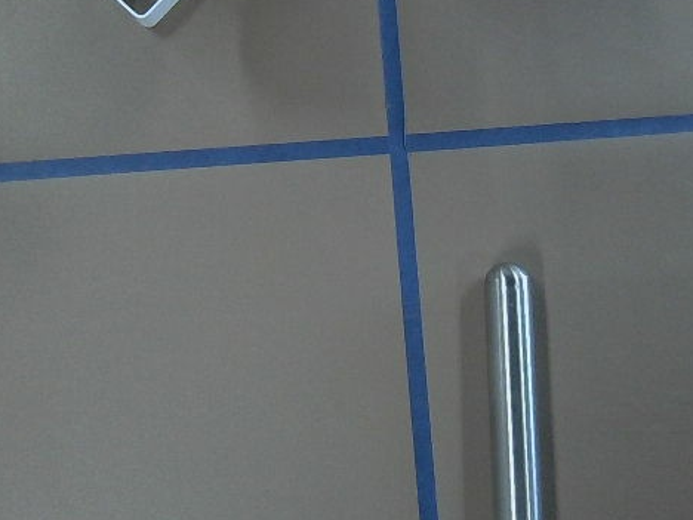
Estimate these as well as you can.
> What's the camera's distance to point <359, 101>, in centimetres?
37.4 centimetres.
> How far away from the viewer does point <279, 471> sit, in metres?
0.369 metres.
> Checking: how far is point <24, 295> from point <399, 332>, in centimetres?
20.0 centimetres.
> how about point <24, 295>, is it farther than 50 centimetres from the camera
No.
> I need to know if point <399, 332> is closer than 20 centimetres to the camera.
No.
